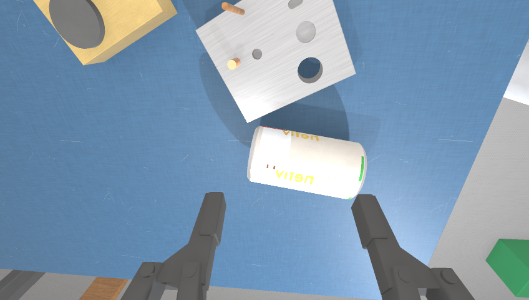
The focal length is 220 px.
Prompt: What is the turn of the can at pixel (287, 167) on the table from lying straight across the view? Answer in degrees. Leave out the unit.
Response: 8

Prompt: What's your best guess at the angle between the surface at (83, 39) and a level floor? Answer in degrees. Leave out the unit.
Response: 0

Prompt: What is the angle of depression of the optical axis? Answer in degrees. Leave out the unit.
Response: 61

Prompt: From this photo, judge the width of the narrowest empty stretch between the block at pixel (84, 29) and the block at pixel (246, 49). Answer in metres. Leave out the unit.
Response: 0.031

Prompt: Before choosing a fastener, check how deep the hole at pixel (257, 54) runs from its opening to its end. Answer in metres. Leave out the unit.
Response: 0.009

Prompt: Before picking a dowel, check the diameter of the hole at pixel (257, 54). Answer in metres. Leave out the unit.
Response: 0.010

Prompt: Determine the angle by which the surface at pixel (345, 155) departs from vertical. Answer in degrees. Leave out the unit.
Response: 35

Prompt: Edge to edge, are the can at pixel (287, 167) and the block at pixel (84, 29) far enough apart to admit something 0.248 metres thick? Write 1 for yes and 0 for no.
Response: 0

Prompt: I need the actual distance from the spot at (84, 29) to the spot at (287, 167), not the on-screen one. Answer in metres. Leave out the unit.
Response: 0.238

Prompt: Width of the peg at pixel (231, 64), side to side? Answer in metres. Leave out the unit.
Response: 0.008

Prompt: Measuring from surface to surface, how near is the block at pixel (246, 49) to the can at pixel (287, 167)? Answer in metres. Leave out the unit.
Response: 0.009

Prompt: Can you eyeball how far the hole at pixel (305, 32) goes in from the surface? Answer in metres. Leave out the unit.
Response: 0.005

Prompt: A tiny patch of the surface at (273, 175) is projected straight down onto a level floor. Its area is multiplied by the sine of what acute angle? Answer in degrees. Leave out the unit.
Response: 82

